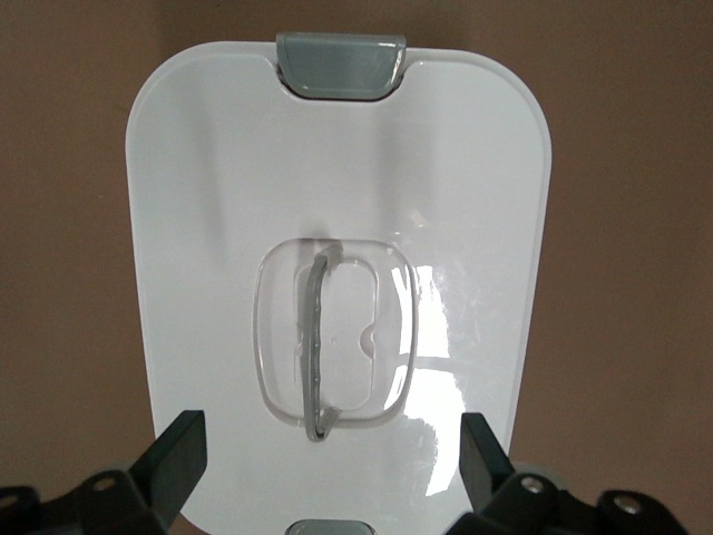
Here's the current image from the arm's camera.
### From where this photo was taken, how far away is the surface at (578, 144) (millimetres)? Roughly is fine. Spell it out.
three hundred eighty millimetres

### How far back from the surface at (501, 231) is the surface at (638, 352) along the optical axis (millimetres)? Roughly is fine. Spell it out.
one hundred eighty-nine millimetres

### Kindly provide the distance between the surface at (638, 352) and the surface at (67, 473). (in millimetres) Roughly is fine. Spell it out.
six hundred seventeen millimetres

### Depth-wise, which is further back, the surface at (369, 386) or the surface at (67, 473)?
the surface at (67, 473)

